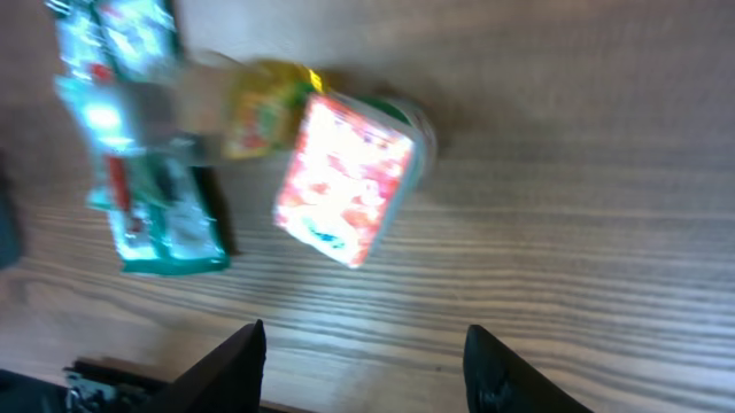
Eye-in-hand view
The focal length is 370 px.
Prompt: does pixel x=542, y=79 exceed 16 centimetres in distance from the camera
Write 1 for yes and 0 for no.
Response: 1

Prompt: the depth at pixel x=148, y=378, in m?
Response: Pixel x=148, y=378 lies at roughly 0.481 metres from the camera.

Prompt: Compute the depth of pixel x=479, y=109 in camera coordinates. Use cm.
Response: The camera is separated from pixel x=479, y=109 by 24.8 centimetres.

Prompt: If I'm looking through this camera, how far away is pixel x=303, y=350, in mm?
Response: The range from the camera to pixel x=303, y=350 is 365 millimetres.

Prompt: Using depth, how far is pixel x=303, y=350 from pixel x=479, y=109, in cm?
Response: Straight-line distance, pixel x=303, y=350 to pixel x=479, y=109: 27.4 centimetres.

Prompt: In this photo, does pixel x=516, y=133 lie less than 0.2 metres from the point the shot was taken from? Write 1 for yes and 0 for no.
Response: 0

